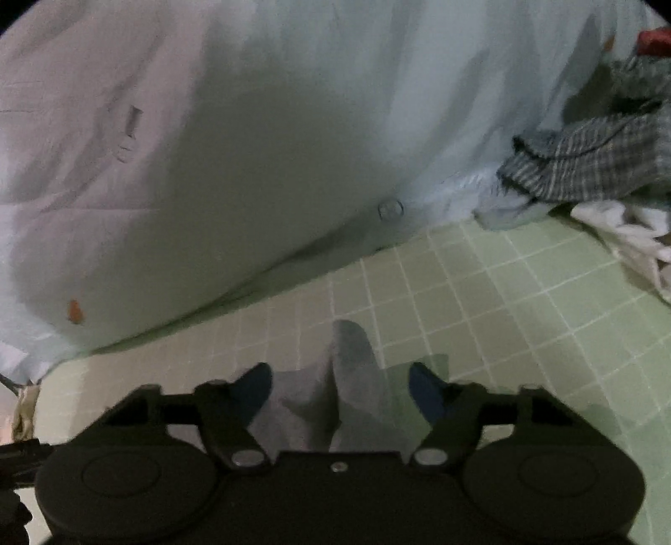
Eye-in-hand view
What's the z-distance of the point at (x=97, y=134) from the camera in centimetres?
It's about 18.9 cm away.
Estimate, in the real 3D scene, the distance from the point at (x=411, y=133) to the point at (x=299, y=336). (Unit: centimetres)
Best guess: 21.2 cm.
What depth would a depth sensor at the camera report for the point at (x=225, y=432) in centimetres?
I'd estimate 6.5 cm.
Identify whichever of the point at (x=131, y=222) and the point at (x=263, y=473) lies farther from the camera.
The point at (x=131, y=222) is further away.
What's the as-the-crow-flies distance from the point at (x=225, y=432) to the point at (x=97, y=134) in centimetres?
It's about 28.9 cm.
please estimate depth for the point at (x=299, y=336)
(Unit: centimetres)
I'd estimate 28.4 cm.
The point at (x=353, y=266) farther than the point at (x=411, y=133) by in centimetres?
The point at (x=353, y=266) sits 7.2 cm further back.
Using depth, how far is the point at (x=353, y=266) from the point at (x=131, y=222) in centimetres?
Looks like 23.1 cm.
